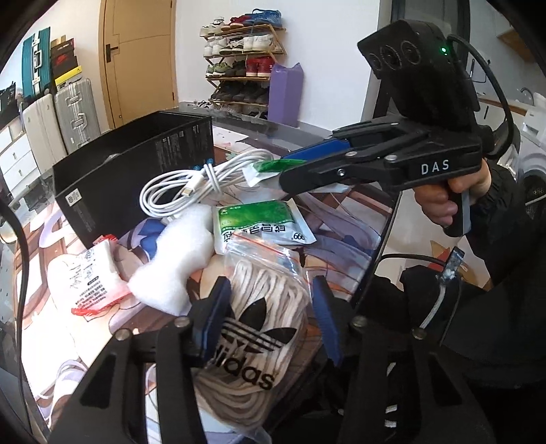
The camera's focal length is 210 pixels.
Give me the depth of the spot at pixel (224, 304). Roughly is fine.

0.10 m

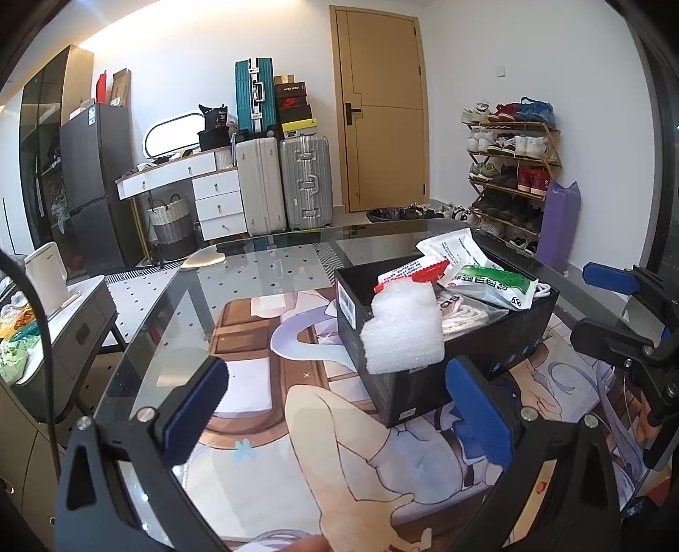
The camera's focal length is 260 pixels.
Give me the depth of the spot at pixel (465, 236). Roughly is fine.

0.25 m

